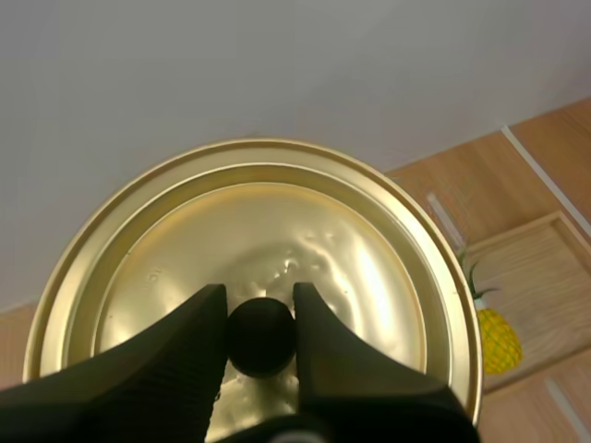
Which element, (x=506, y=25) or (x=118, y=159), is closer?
(x=118, y=159)

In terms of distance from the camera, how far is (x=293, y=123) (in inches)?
14.18

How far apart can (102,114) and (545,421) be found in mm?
517

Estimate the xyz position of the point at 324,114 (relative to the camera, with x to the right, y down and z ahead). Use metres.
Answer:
(0.023, -0.108, 0.369)

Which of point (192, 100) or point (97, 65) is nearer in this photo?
point (97, 65)

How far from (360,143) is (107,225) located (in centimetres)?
34.3

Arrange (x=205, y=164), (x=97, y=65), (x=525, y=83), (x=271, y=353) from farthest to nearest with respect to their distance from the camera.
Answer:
1. (x=525, y=83)
2. (x=97, y=65)
3. (x=205, y=164)
4. (x=271, y=353)

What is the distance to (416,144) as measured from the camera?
49.7cm

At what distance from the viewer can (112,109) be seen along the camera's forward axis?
26.7 cm

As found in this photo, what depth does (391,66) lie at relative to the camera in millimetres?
344

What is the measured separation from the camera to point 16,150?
0.873 ft

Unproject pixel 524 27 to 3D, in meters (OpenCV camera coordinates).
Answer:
(0.230, -0.200, 0.367)

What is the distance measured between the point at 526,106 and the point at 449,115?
0.16 m

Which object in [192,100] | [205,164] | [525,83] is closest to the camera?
[205,164]

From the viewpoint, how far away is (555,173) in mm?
515

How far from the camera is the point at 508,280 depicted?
0.44 meters

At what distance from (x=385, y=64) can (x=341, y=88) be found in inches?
1.83

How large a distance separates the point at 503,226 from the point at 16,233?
566 mm

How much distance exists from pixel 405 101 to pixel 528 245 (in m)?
0.25

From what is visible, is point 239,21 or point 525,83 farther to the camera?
point 525,83

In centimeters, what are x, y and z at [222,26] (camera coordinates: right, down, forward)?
(-5.4, -13.2, 24.3)

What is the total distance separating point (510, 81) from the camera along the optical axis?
44.9cm

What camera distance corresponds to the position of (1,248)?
0.36 m
